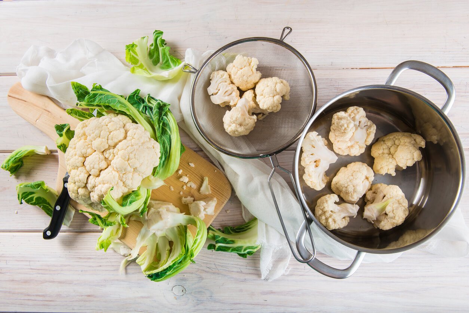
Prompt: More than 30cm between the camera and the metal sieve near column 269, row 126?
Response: Yes

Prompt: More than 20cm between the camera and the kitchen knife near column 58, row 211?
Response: Yes

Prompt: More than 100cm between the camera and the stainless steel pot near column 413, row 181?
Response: No

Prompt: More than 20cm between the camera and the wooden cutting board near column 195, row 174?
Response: Yes

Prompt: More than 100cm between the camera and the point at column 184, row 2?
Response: No

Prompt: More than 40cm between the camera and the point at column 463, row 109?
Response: Yes

